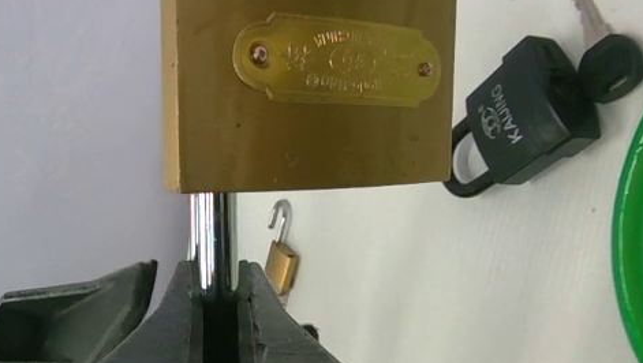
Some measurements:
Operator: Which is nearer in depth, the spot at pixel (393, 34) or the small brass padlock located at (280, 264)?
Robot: spot at pixel (393, 34)
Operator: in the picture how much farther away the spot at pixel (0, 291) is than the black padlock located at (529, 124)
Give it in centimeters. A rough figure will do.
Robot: 36
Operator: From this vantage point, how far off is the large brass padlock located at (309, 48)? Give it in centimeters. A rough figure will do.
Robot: 11
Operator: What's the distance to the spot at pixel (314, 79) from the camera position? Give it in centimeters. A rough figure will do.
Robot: 11
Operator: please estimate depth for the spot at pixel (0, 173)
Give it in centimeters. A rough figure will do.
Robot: 63
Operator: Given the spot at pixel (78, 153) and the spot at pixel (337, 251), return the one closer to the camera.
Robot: spot at pixel (337, 251)
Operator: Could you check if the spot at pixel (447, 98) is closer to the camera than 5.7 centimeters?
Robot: Nope
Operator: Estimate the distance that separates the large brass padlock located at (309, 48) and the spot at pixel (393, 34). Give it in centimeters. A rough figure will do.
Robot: 2
